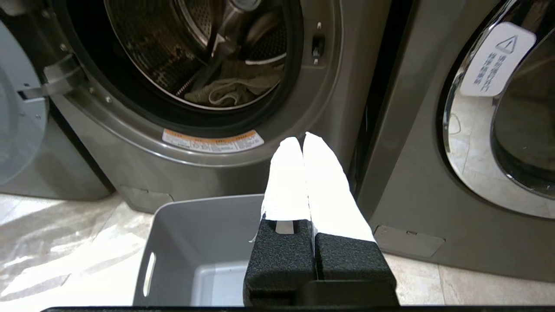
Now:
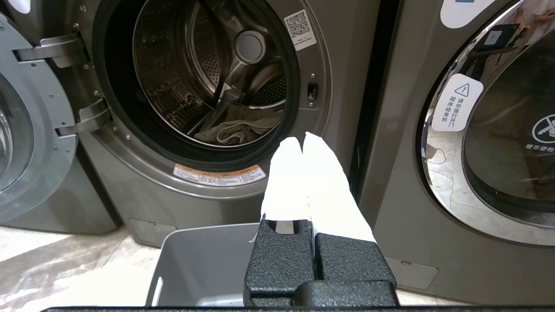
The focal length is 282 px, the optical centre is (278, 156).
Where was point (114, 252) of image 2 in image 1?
[109, 219]
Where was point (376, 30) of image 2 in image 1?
out of view
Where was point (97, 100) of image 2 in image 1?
[66, 56]
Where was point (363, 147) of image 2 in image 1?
[374, 111]
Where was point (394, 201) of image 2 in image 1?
[405, 172]
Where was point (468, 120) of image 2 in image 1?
[507, 83]
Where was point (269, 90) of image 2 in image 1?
[268, 42]
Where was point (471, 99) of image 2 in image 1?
[517, 56]
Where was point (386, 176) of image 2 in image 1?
[399, 145]
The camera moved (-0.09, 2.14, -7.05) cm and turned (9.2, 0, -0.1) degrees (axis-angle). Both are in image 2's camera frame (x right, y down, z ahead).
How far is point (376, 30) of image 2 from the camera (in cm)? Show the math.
Same point in image 1: out of view, so can't triangulate
Depth by eye ≈ 49.3 cm
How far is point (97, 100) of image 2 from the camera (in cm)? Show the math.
Same point in image 1: (66, 56)
Lens distortion: small
Corrected for the turn = (66, 56) rotated by (-9.2, 0, 0.1) degrees = (75, 104)
Shift in x = 75 - 97 = -22 px
Pixels from centre = 75 - 278 = -203 px
Depth = (focal length × move right - pixels from centre × move ahead) / shift = (282 × (-0.09) - (-203) × (-7.05)) / (-22) = (-25.38 - 1431.15) / (-22) = -1456.53 / (-22) = 66.2 cm
